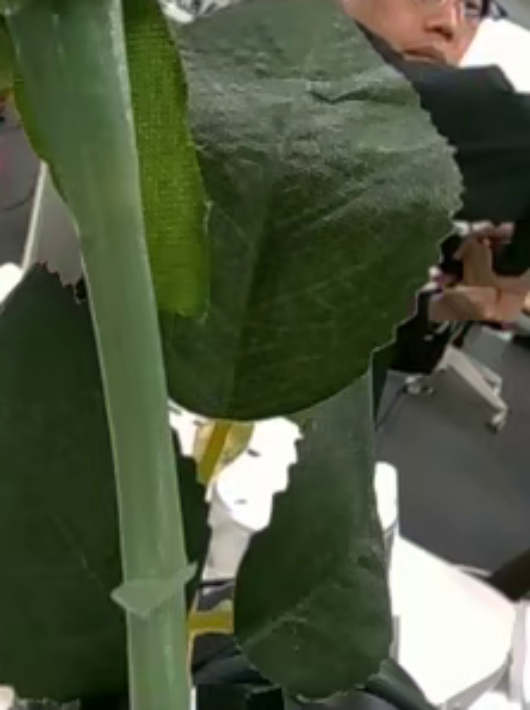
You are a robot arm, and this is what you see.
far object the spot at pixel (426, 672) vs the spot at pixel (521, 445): the spot at pixel (521, 445)
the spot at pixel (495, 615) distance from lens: 0.92m
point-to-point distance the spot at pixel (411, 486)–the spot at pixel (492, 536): 0.28m
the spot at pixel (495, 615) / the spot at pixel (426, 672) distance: 0.16m
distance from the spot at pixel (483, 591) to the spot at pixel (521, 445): 3.03m
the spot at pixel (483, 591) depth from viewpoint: 0.95m
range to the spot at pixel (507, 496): 3.33m
